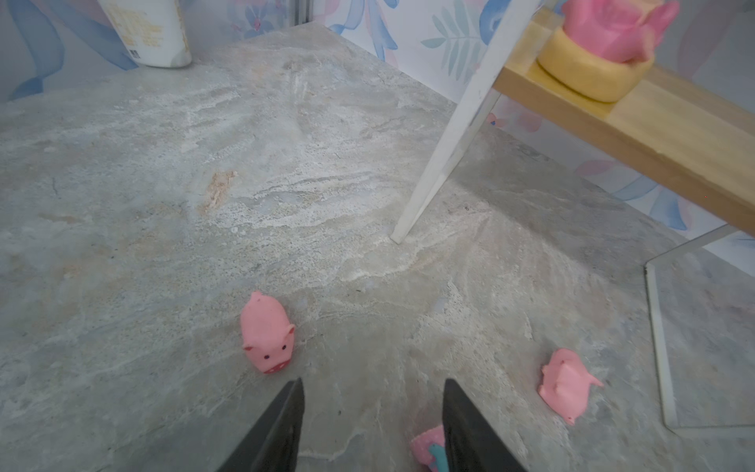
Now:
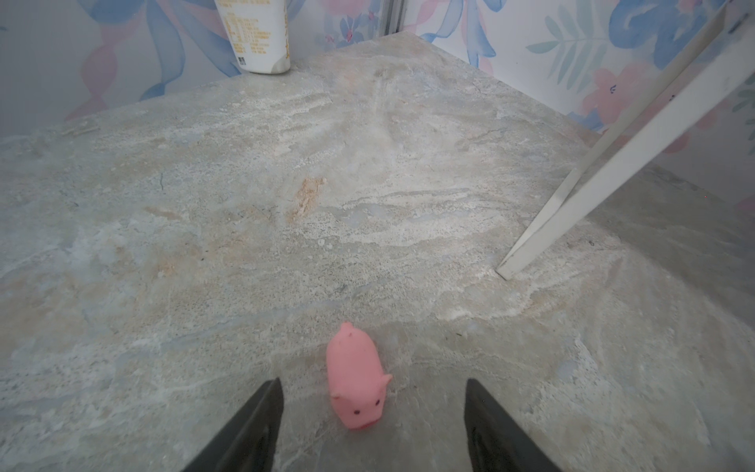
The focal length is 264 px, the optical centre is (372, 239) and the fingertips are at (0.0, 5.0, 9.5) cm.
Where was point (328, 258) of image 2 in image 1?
[242, 243]
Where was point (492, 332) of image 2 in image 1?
[385, 285]
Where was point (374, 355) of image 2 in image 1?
[281, 313]
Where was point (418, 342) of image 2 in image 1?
[324, 301]
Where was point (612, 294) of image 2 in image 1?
[478, 245]
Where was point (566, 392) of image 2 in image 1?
[439, 320]
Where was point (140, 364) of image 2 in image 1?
[57, 357]
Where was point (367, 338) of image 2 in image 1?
[274, 301]
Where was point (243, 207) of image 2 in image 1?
[152, 205]
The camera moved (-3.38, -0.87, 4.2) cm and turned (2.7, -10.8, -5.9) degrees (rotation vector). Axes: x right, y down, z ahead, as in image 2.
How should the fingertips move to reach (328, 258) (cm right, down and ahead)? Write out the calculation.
Match in image 1: (242, 243)
Lens distortion: small
With the camera's turn undone = (242, 243) rotated by (-2.7, 10.8, 5.9) degrees = (299, 245)
Parallax in x = 299 - 328 = -29 px
Pixels from centre = 299 - 372 = -73 px
Depth = (focal length * move right - pixels from centre * move ahead) / parallax = (264 * (-3.38) - (-73) * 4.2) / (-29) = (-892.32 - (-306.6)) / (-29) = -585.72 / (-29) = 20.2 cm
Right of the camera ~ -3.3 cm
Down from the camera ~ 1.3 cm
Offset = (right, down, depth) - fingertips = (-3.3, 1.3, 20.2) - (0.0, 5.0, 9.5) = (-3.3, -3.7, 10.7) cm
Is that point where the fingertips would close? no
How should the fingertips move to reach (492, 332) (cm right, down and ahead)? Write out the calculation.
Match in image 1: (385, 285)
Lens distortion: small
With the camera's turn undone = (385, 285) rotated by (-2.7, 10.8, 5.9) degrees = (431, 303)
Parallax in x = 431 - 492 = -61 px
Pixels from centre = 431 - 372 = 59 px
Depth = (focal length * move right - pixels from centre * move ahead) / parallax = (264 * (-3.38) - 59 * 4.2) / (-61) = (-892.32 - 247.8) / (-61) = -1140.12 / (-61) = 18.7 cm
Right of the camera ~ 8.6 cm
Down from the camera ~ 6.2 cm
Offset = (right, down, depth) - fingertips = (8.6, 6.2, 18.7) - (0.0, 5.0, 9.5) = (8.6, 1.2, 9.2) cm
Is that point where the fingertips would close? no
